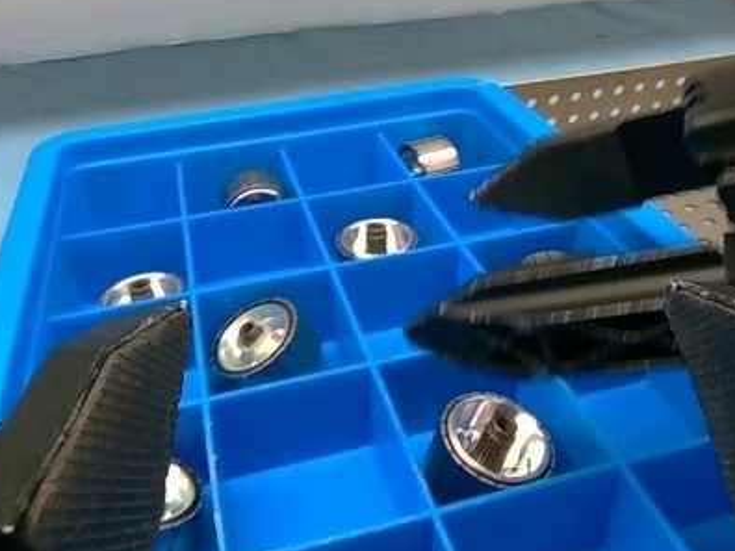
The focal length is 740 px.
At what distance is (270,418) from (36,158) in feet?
0.606

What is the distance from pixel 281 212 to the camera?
0.320 m

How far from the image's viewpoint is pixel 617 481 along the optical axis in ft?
0.646

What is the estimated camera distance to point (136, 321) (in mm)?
89

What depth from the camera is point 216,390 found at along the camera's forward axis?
0.252 meters

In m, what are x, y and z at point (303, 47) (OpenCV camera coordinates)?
(-0.055, -0.197, 0.615)

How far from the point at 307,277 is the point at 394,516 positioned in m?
0.093

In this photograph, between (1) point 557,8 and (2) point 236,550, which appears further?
(1) point 557,8

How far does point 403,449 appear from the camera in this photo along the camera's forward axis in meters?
0.206

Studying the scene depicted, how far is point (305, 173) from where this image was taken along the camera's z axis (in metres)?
0.371

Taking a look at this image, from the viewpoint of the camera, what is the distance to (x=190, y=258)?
28.6 centimetres

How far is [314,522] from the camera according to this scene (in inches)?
8.93

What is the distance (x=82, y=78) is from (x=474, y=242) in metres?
0.417

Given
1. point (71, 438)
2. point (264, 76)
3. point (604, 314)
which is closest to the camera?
point (71, 438)

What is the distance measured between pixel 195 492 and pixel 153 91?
40.5 cm

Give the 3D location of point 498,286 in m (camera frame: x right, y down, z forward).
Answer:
(0.035, 0.003, 0.198)

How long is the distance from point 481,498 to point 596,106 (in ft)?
1.073

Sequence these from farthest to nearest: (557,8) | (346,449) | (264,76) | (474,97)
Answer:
(557,8) → (264,76) → (474,97) → (346,449)

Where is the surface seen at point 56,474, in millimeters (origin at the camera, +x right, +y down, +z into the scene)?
(-27, 17, 65)

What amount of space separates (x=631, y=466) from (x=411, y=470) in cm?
5.8

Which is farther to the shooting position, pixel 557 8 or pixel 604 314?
pixel 557 8

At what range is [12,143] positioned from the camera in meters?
0.478

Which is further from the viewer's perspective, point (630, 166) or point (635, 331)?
point (630, 166)
